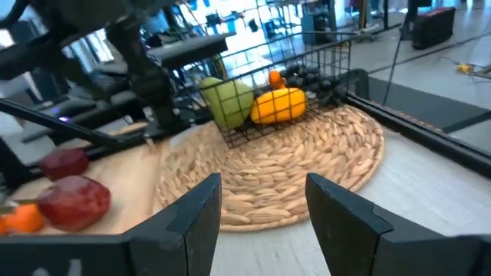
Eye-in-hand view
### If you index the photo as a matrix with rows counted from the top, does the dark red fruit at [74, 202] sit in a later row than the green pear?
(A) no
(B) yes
B

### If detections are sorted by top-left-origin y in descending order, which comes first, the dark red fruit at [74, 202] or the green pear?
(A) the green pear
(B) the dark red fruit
B

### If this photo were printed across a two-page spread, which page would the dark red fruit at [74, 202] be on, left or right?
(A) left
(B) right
A

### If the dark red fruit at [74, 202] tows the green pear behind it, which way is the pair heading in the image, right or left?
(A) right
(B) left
B

